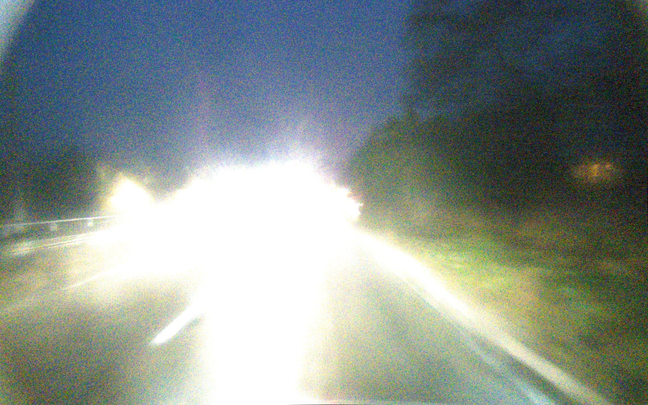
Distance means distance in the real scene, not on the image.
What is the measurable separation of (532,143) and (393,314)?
39.2ft

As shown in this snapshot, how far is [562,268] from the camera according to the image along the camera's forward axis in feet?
31.3

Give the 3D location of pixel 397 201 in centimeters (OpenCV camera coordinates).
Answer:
(462, 16, 3675)

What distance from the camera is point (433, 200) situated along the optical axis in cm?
3016

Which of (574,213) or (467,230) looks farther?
(467,230)

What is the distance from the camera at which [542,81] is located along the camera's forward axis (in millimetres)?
21416

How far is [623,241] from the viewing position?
1188 centimetres

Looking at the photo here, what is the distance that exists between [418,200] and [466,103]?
10.3m

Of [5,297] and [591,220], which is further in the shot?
[591,220]

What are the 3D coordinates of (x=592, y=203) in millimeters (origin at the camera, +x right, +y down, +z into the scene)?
(7246, 117, 15013)

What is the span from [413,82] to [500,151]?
14.5ft

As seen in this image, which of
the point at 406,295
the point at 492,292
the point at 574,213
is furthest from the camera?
the point at 574,213

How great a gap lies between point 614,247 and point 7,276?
12919 mm

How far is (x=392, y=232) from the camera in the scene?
58.9 feet

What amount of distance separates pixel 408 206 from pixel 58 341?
27086 millimetres

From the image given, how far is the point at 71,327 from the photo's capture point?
6.60 m

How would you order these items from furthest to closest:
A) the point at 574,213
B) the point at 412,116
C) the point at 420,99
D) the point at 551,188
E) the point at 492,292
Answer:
the point at 412,116 > the point at 420,99 > the point at 551,188 > the point at 574,213 > the point at 492,292

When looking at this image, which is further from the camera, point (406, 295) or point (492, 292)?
point (406, 295)

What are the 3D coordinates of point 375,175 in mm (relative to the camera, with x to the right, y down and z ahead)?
(3121, -1521, 36543)

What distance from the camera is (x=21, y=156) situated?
47.1ft

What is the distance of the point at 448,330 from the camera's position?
645 centimetres

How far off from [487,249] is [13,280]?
1015 cm

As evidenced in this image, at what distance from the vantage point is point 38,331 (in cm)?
640
